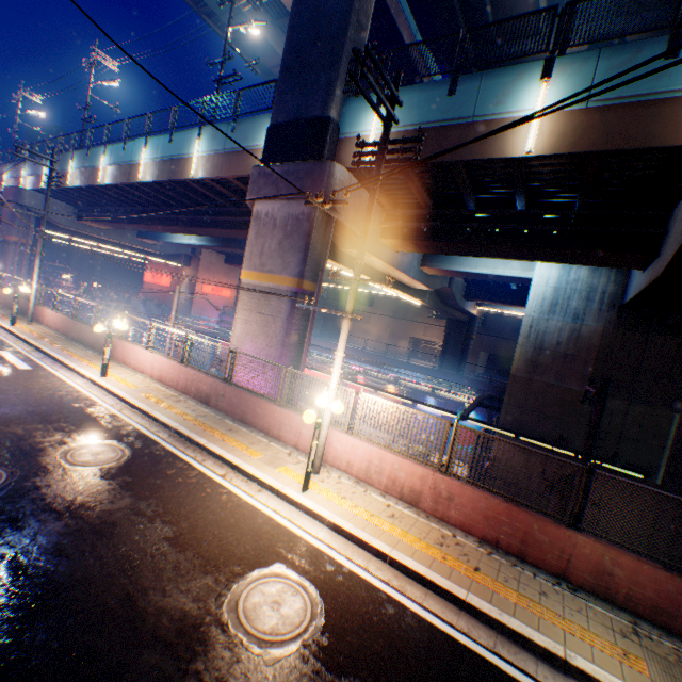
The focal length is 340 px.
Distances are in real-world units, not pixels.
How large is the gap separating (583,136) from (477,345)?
43.0 meters

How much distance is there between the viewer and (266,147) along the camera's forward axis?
13.4 m

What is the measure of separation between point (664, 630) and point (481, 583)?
302cm

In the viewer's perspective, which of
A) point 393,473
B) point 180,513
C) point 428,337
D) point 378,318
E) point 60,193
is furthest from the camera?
point 378,318

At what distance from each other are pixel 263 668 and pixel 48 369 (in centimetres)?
1414

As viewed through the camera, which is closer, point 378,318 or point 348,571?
point 348,571

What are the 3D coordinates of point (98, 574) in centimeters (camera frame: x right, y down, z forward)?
(-344, 332, 484)

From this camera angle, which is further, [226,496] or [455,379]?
[455,379]

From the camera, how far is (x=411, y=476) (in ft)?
26.5

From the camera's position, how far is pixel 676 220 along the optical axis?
30.5 ft

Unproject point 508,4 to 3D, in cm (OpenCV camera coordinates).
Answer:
(1001, -2004, 2033)

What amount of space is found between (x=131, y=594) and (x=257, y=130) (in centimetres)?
1617

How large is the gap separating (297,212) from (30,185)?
31.5 meters

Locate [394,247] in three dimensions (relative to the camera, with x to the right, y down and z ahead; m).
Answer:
(2.59, -4.49, 16.41)

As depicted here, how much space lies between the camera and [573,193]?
10914 millimetres

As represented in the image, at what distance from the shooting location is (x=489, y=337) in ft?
157

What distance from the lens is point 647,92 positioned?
26.1 feet

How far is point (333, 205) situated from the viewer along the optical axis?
6.75 meters

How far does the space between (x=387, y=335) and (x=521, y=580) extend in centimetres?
5042

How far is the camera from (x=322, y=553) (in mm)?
6195

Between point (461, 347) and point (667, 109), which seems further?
point (461, 347)

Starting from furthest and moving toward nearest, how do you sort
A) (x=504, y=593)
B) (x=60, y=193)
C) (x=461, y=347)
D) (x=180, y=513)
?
1. (x=461, y=347)
2. (x=60, y=193)
3. (x=180, y=513)
4. (x=504, y=593)

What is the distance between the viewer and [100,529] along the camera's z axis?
5688 mm
